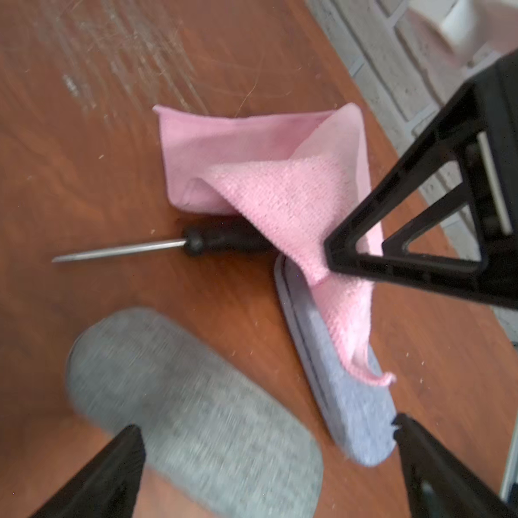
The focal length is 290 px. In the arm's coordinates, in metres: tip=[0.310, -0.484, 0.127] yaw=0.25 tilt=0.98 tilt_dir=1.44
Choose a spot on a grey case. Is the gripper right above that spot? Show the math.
Grey case: at (188, 403)
Where the gripper would land: (206, 414)
Offset right in the picture ≈ -0.010 m
Offset up in the picture ≈ 0.005 m
Picture right, in the arm's axes = (cos(yaw), sin(yaw)) = (cos(0.25), sin(0.25)) = (0.969, 0.247)
Picture up, in the arm's axes = (-sin(yaw), cos(yaw)) = (-0.247, 0.969)
Move = offset right · picture right + offset up · picture up = -0.010 · (0.969, 0.247) + 0.005 · (-0.247, 0.969) = (-0.011, 0.002) m
Goal = tip + move = (0.310, -0.484) + (-0.011, 0.002) = (0.299, -0.482) m
Distance to move = √((-0.011)² + 0.002²) = 0.011 m
Lined up (within 0.02 m)? 0.011 < 0.02, so yes
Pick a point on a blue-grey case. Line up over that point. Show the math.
Blue-grey case: at (341, 395)
Where the gripper would land: (206, 414)
Offset right in the picture ≈ 0.101 m
Offset up in the picture ≈ 0.008 m
Picture right, in the arm's axes = (cos(yaw), sin(yaw)) = (cos(0.25), sin(0.25)) = (0.969, 0.247)
Picture up, in the arm's axes = (-sin(yaw), cos(yaw)) = (-0.247, 0.969)
Move = offset right · picture right + offset up · picture up = 0.101 · (0.969, 0.247) + 0.008 · (-0.247, 0.969) = (0.096, 0.033) m
Goal = tip + move = (0.310, -0.484) + (0.096, 0.033) = (0.406, -0.451) m
Distance to move = √(0.096² + 0.033²) = 0.102 m
Lined up to begin with (within 0.02 m)? 0.102 ≥ 0.02, so no
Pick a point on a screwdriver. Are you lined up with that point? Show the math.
Screwdriver: at (134, 249)
Where the gripper would land: (206, 414)
Offset right in the picture ≈ -0.050 m
Offset up in the picture ≈ 0.090 m
Picture right, in the arm's axes = (cos(yaw), sin(yaw)) = (cos(0.25), sin(0.25)) = (0.969, 0.247)
Picture up, in the arm's axes = (-sin(yaw), cos(yaw)) = (-0.247, 0.969)
Move = offset right · picture right + offset up · picture up = -0.050 · (0.969, 0.247) + 0.090 · (-0.247, 0.969) = (-0.071, 0.075) m
Goal = tip + move = (0.310, -0.484) + (-0.071, 0.075) = (0.239, -0.409) m
Distance to move = √((-0.071)² + 0.075²) = 0.103 m
Lined up (within 0.02 m)? 0.103 ≥ 0.02, so no
